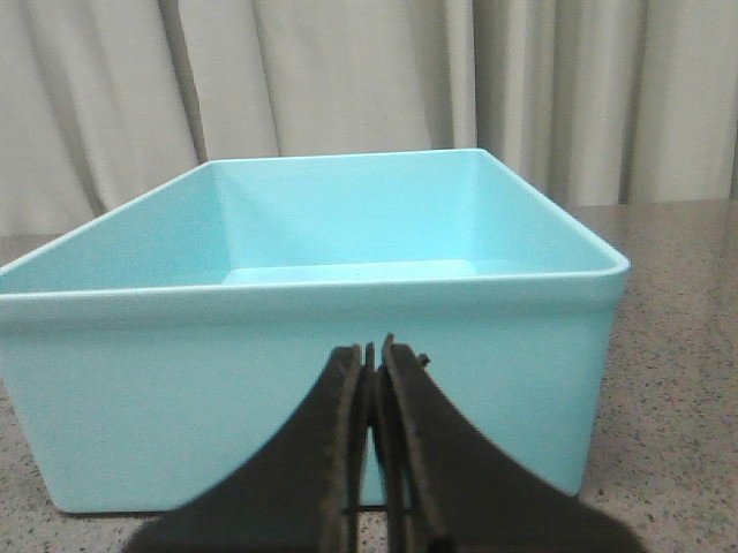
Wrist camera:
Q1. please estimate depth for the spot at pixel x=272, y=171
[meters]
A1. 0.489 meters

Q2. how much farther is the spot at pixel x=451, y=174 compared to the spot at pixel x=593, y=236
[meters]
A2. 0.264 meters

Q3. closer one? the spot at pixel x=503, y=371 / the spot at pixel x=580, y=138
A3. the spot at pixel x=503, y=371

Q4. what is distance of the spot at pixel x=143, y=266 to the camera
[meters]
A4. 0.345 meters

